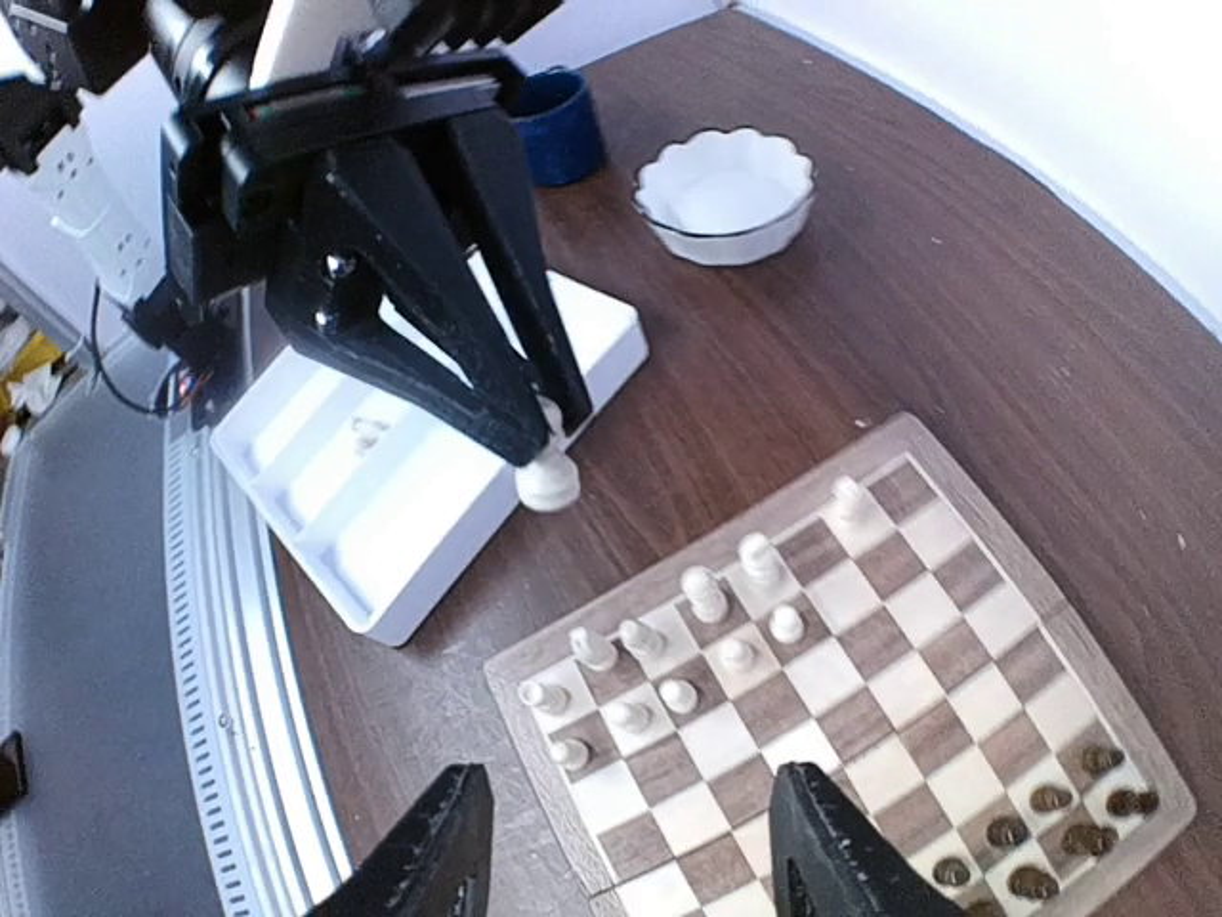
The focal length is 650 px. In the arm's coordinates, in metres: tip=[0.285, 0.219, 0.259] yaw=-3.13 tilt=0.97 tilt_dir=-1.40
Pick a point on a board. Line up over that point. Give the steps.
Board: at (944, 682)
Where the gripper would land: (737, 800)
Offset right in the picture ≈ 0.106 m
Offset up in the picture ≈ 0.045 m
Picture right, in the arm's axes = (cos(yaw), sin(yaw)) = (cos(-3.13), sin(-3.13)) = (-1.000, -0.012)
Picture up, in the arm's axes = (-sin(yaw), cos(yaw)) = (0.012, -1.000)
Move = offset right * picture right + offset up * picture up = 0.106 * (-1.000, -0.012) + 0.045 * (0.012, -1.000) = (-0.105, -0.046) m
Target = tip + move = (0.285, 0.219) + (-0.105, -0.046) = (0.180, 0.173) m
Length of the move = sqrt((-0.105)^2 + (-0.046)^2) = 0.115 m
Lined up before the move (within 0.02 m)? 0.115 >= 0.02, so no
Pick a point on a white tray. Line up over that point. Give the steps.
White tray: at (379, 497)
Where the gripper would land: (737, 800)
Offset right in the picture ≈ -0.241 m
Offset up in the picture ≈ 0.205 m
Picture right, in the arm's axes = (cos(yaw), sin(yaw)) = (cos(-3.13), sin(-3.13)) = (-1.000, -0.012)
Picture up, in the arm's axes = (-sin(yaw), cos(yaw)) = (0.012, -1.000)
Move = offset right * picture right + offset up * picture up = -0.241 * (-1.000, -0.012) + 0.205 * (0.012, -1.000) = (0.243, -0.202) m
Target = tip + move = (0.285, 0.219) + (0.243, -0.202) = (0.528, 0.017) m
Length of the move = sqrt(0.243^2 + (-0.202)^2) = 0.316 m
Lined up before the move (within 0.02 m)? 0.316 >= 0.02, so no
